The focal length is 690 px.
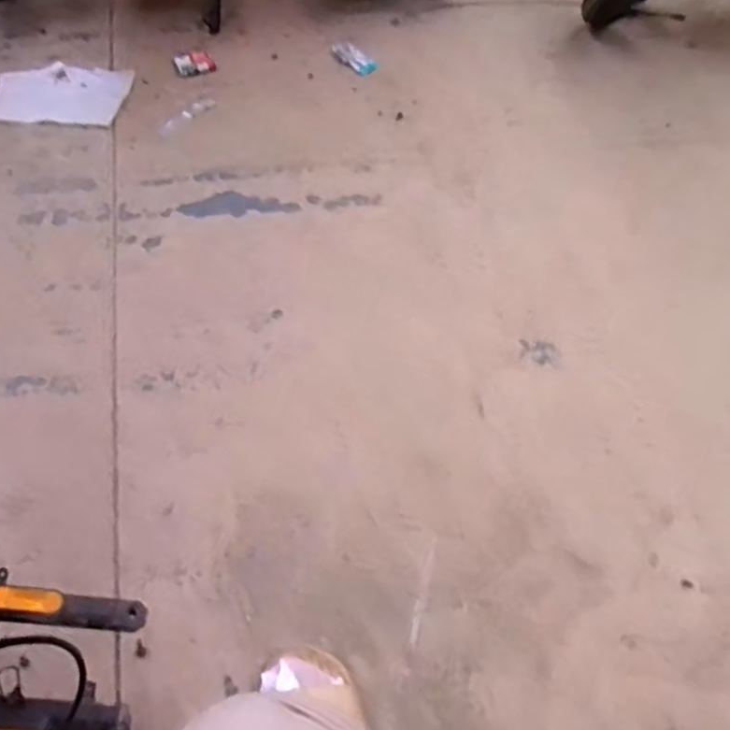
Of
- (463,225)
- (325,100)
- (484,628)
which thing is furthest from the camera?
(325,100)

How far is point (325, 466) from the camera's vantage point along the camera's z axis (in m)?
1.05

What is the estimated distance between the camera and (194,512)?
3.212ft

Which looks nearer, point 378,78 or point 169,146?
point 169,146

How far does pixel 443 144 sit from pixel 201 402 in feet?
2.68

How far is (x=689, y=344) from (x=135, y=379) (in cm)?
92.7

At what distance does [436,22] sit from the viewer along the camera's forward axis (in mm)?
1880

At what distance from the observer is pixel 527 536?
3.328 feet

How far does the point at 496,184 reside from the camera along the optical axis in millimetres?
1448

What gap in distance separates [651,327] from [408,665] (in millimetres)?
709

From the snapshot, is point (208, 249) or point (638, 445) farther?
point (208, 249)

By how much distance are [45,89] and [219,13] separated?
1.733 ft

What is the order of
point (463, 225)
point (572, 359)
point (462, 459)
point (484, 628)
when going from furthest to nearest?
point (463, 225), point (572, 359), point (462, 459), point (484, 628)

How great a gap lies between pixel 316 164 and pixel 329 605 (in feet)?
3.00

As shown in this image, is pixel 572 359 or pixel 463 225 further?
pixel 463 225

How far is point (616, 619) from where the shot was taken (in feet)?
3.15

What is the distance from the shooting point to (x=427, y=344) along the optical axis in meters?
1.19

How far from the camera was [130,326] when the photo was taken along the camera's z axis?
3.782 feet

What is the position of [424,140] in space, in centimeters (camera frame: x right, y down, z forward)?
(12.0, -49.9, 151.5)

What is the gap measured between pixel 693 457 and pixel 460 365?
369 millimetres

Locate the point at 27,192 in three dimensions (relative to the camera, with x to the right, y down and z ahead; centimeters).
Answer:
(-69.6, -35.7, 131.7)

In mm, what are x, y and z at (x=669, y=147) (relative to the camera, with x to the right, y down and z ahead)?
(646, -479, 1556)

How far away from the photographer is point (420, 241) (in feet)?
4.36
